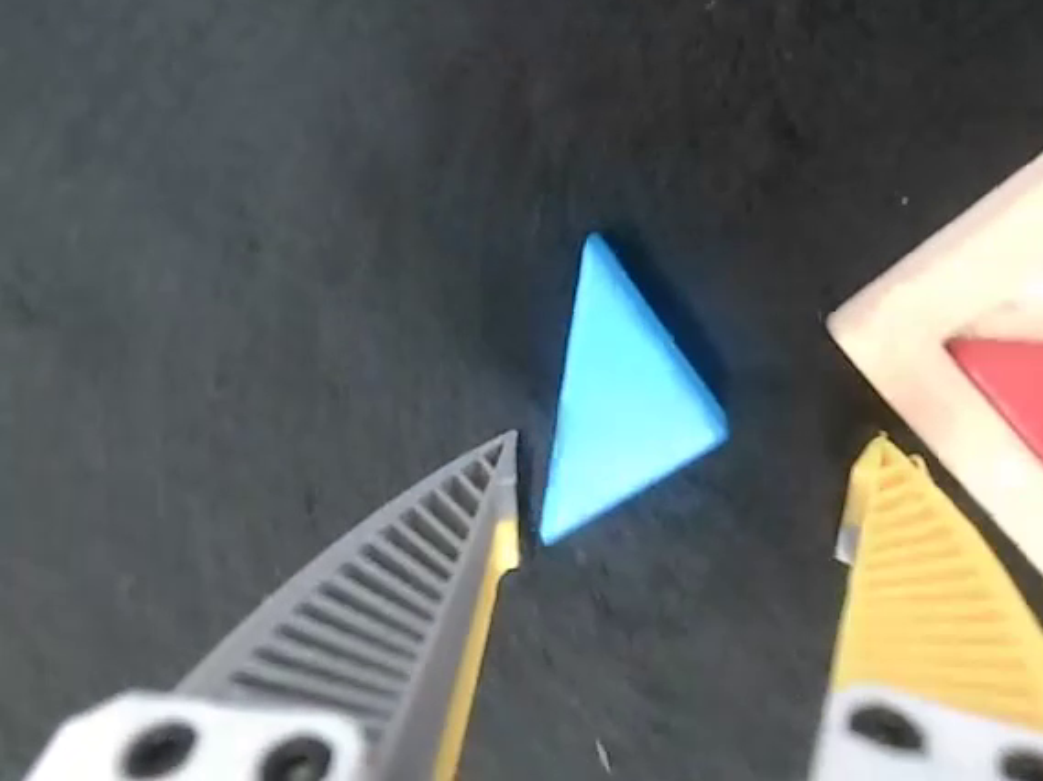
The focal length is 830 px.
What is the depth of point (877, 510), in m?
0.104
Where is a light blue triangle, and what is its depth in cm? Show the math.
Pixel: (624, 395)
Endpoints: (560, 386), (725, 410)
Apparent size = sqrt((725 - 560)**2 + (410 - 386)**2) = 167 px
Real size ~ 2.3 cm
Distance = focal length * real size / apparent size = 830 * 2.3 / 167 = 11.4 cm
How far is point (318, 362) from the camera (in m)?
0.129
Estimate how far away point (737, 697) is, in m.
0.136
